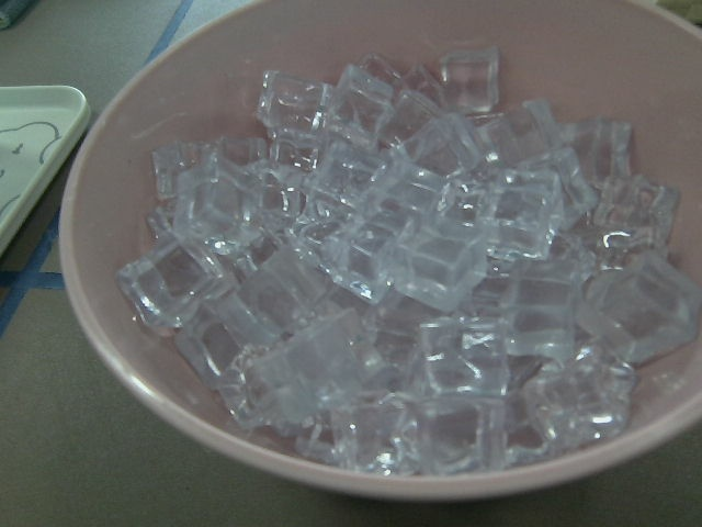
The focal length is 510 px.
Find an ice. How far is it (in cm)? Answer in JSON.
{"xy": [468, 70], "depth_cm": 22.0}
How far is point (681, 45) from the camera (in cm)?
16.4
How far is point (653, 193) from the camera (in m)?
0.174
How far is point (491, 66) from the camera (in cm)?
21.8
